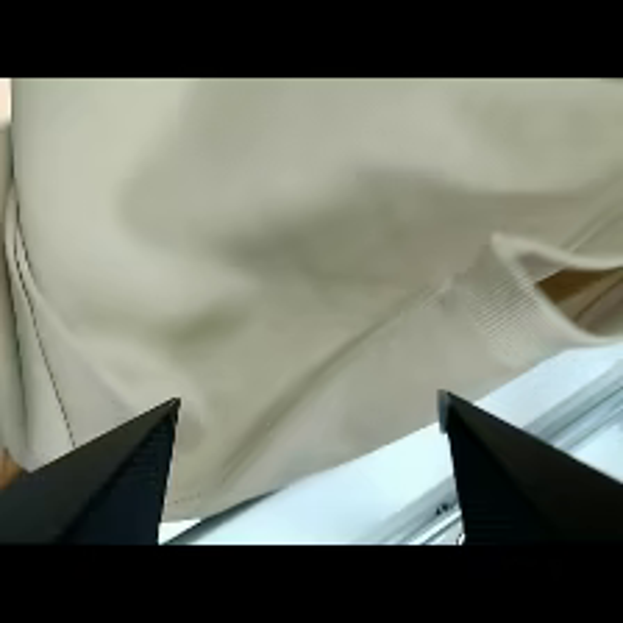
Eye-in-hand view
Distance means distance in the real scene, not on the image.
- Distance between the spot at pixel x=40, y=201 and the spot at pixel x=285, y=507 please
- 233 mm
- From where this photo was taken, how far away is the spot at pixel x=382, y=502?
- 437 mm
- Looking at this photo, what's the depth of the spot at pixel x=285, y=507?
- 406 mm
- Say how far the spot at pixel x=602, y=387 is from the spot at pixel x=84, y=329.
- 399 mm
